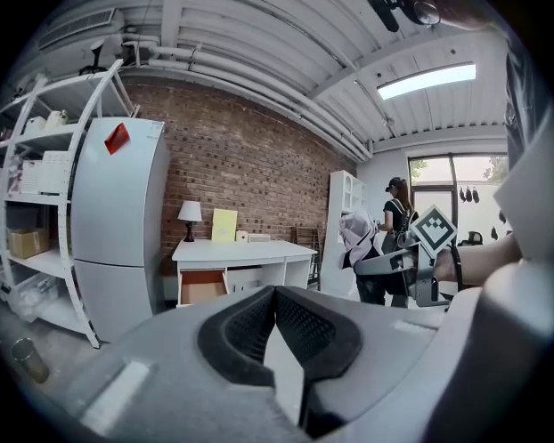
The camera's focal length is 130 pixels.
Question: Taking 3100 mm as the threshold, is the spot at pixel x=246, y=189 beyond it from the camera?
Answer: No

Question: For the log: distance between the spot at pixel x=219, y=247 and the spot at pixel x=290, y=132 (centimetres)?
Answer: 183.5 cm or so.

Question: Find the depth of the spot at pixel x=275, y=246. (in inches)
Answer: The spot at pixel x=275, y=246 sits about 53.3 in away.

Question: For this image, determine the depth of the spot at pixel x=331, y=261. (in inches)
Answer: Around 77.5 in.

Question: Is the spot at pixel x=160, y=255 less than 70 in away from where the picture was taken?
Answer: Yes

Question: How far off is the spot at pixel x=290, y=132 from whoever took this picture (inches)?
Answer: The spot at pixel x=290, y=132 sits about 70.2 in away.

